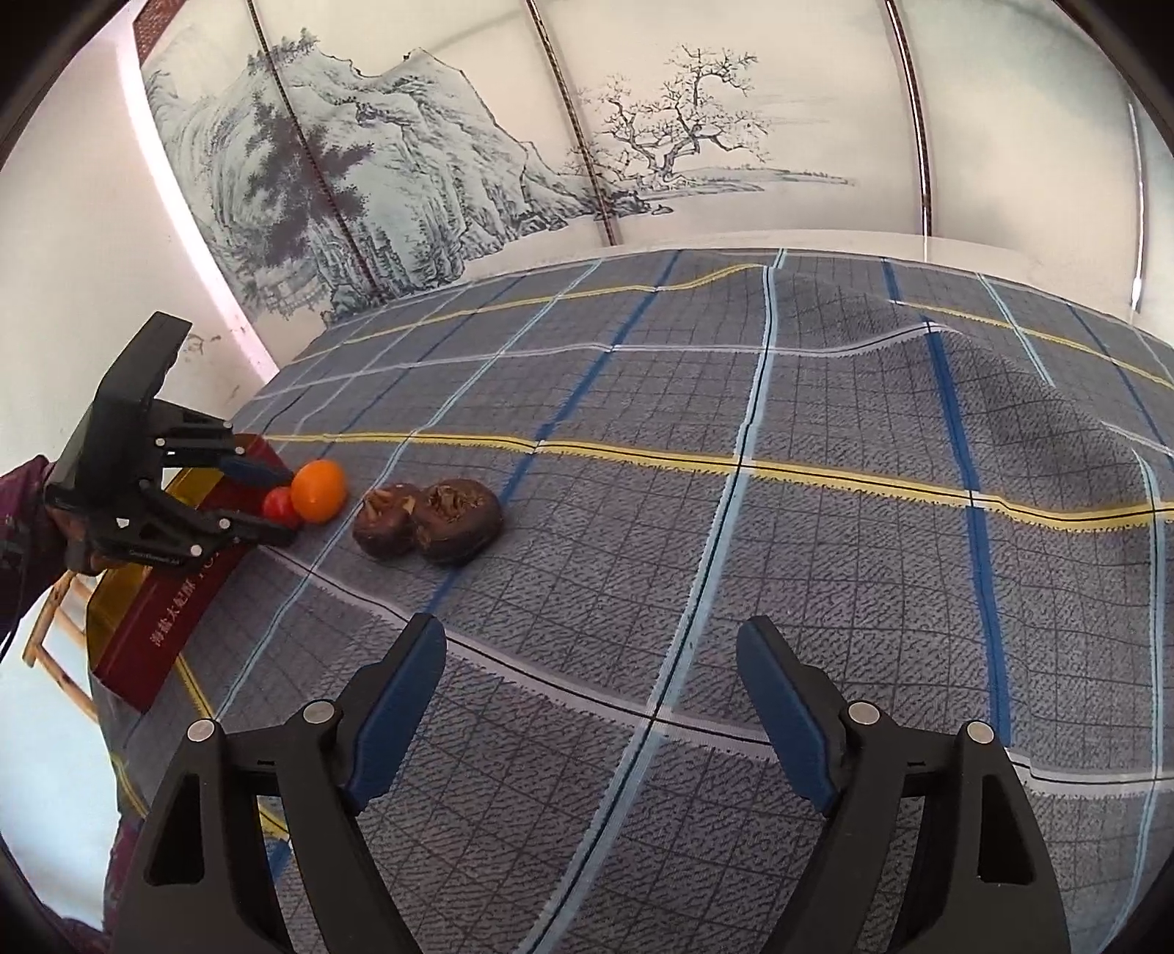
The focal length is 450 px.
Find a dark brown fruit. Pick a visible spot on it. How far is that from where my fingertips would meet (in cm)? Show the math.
Where the fingertips would meet: pixel (591, 622), depth ≈ 12.9 cm
Dark brown fruit: pixel (458, 514), depth ≈ 18.3 cm
Ahead = object depth - fingertip depth = 18.3 - 12.9 = 5.4 cm
Right of the fingertips ≈ -5.5 cm
Down from the fingertips ≈ -3.0 cm
Straight-line distance = √(ahead² + right² + down²) = √(5.4² + (-5.5)² + (-3.0)²) = 8.3 cm
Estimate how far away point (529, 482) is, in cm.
21.8
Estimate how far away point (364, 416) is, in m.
0.345
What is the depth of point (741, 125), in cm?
43.2
